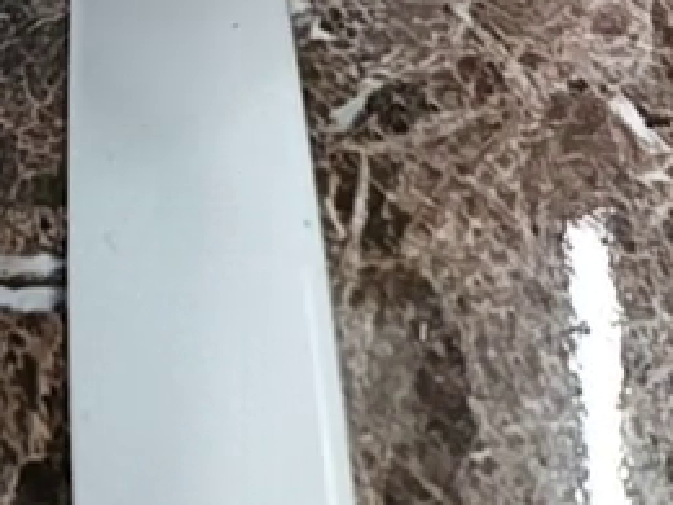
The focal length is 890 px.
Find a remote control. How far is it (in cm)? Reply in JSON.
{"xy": [218, 438], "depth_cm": 8.9}
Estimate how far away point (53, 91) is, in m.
0.136
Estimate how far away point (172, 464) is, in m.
0.088
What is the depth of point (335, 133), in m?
0.127
